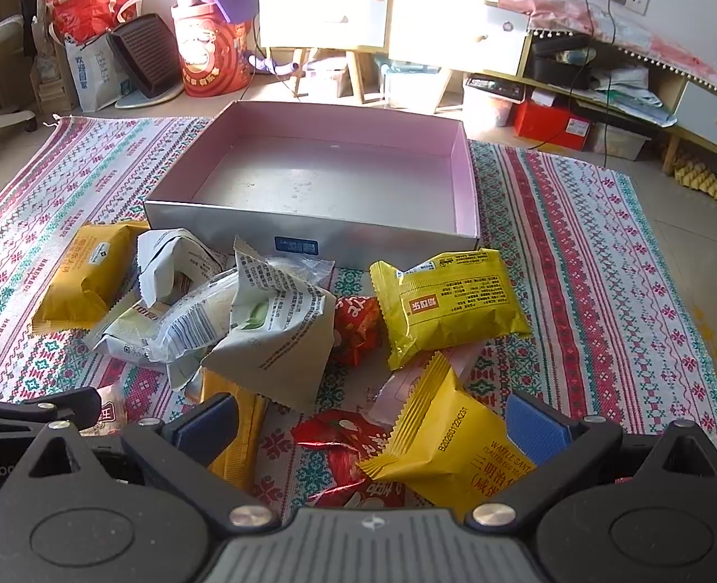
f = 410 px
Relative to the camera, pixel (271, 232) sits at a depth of 28.6 cm.
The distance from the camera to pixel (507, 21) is 90.0 cm.
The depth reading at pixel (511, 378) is 24.6 cm.
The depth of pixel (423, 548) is 4.8 cm.
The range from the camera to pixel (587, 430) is 8.3 cm.
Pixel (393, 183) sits 38.6 cm from the camera.
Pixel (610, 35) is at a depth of 83.7 cm.
